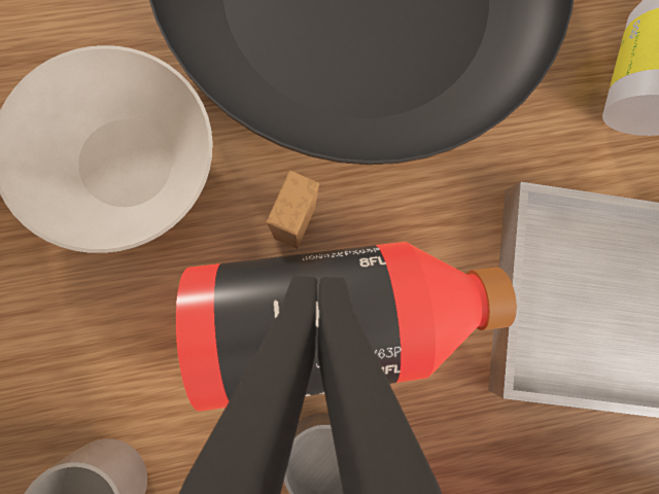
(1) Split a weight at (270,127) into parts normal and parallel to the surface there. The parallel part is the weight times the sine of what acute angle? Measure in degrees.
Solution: Approximately 36°
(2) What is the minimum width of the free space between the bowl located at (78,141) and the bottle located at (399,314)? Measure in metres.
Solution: Approximately 0.023 metres
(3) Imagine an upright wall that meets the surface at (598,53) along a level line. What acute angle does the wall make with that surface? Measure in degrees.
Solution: Approximately 90°
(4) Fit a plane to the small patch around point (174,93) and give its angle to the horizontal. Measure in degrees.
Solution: Approximately 48°
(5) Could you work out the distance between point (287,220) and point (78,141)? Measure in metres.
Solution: Approximately 0.140 metres
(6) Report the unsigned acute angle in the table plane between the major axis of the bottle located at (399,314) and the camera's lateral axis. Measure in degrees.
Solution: Approximately 7°
